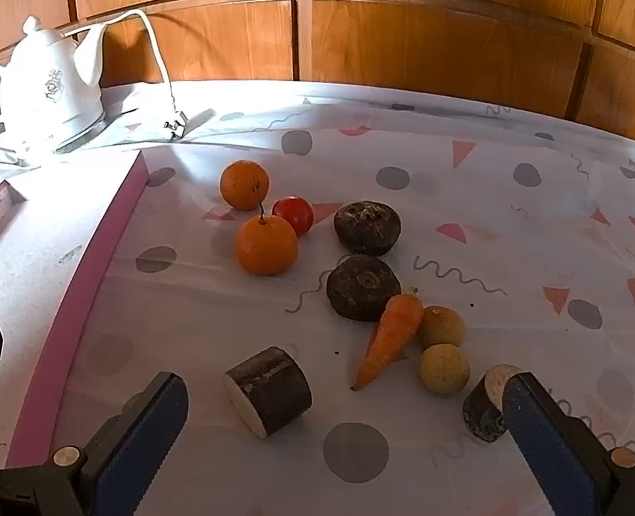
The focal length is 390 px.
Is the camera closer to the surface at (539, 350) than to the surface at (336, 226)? Yep
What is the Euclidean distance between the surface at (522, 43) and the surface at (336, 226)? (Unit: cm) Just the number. 37.8
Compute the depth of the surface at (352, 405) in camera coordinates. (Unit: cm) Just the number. 18.3
